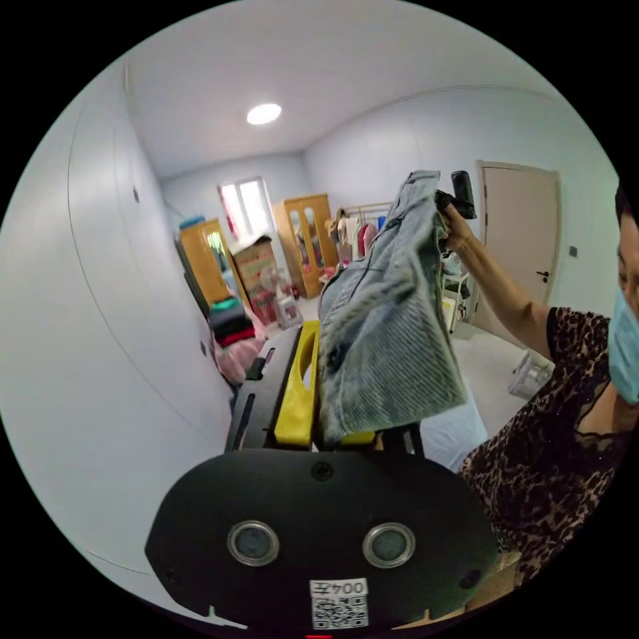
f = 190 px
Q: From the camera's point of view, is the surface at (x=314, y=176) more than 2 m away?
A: Yes
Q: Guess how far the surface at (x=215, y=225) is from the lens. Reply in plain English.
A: The camera is 2.42 m from the surface at (x=215, y=225).
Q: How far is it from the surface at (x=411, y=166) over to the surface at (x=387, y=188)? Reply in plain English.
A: That's roughly 0.53 m.
